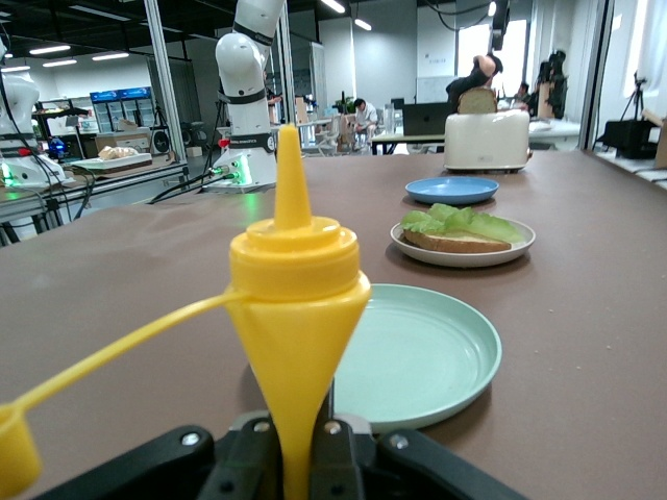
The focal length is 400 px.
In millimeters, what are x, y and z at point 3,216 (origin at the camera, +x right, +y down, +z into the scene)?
(-1089, -117, 1309)

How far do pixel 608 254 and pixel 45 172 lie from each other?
1743mm

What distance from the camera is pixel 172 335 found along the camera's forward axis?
398 millimetres

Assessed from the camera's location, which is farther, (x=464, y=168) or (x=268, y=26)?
(x=464, y=168)

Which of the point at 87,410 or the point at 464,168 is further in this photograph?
the point at 464,168

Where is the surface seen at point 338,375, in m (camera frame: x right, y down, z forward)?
(0.002, 0.097, 0.315)

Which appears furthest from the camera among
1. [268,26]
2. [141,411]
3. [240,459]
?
[268,26]

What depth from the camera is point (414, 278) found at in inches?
19.36

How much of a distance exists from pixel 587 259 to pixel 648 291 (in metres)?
0.10

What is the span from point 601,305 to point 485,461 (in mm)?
255

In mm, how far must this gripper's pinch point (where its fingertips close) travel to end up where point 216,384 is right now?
185

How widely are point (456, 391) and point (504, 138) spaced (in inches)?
40.02

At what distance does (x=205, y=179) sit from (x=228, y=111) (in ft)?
0.67

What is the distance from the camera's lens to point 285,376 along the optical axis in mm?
108

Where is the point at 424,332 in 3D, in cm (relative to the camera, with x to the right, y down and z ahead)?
(8.0, 7.3, 36.4)

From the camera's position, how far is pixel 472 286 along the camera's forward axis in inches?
18.12

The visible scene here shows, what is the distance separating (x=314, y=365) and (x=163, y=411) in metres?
0.24

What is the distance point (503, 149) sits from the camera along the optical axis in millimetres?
1133

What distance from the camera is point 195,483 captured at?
4.13 inches

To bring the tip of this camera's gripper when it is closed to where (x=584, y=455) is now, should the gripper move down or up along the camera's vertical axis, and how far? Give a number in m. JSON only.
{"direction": "down", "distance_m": 0.061}

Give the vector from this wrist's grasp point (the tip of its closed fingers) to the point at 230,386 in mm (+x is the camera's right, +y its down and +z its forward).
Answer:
(-72, 47, 153)

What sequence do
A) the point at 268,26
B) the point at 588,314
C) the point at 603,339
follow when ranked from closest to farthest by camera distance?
the point at 603,339, the point at 588,314, the point at 268,26

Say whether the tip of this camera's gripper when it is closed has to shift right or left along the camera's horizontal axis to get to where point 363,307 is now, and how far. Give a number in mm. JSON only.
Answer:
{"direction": "right", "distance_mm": 18}

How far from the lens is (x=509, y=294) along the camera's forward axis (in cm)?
43.8

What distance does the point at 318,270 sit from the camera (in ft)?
0.34

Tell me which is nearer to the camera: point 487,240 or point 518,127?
point 487,240

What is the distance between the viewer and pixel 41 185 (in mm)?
1481
